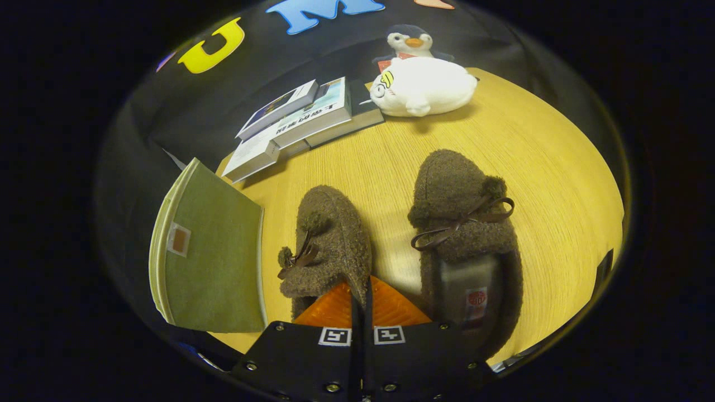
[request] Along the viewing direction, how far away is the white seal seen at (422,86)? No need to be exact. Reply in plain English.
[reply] It's 214 millimeters away.
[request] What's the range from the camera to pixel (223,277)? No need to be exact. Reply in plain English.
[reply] Somewhere near 174 millimeters.
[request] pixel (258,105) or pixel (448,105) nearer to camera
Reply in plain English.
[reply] Pixel (448,105) is closest.
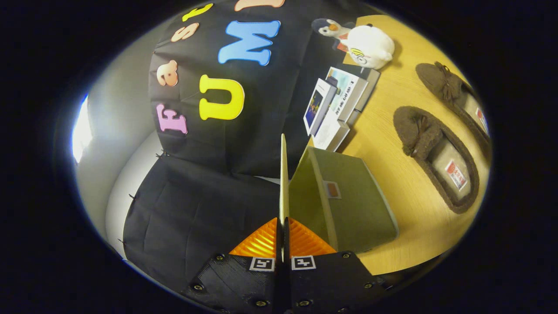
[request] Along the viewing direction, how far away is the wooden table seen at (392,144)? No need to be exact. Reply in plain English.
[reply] It's 255 millimeters away.
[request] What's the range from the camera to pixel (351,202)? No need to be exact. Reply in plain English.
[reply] Somewhere near 218 millimeters.
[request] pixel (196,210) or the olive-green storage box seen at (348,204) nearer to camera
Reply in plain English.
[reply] The olive-green storage box seen at (348,204) is closest.
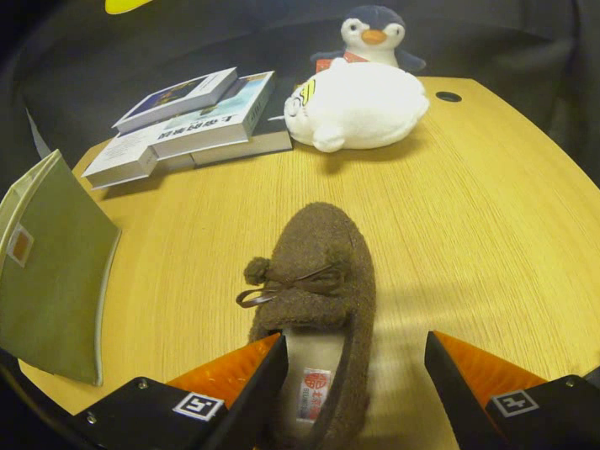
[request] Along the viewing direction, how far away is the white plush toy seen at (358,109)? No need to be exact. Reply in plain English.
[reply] It's 300 millimeters away.
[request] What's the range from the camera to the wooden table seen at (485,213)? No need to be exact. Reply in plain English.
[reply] Somewhere near 252 millimeters.
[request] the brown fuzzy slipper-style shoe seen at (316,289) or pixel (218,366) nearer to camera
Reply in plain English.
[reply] Pixel (218,366) is closest.
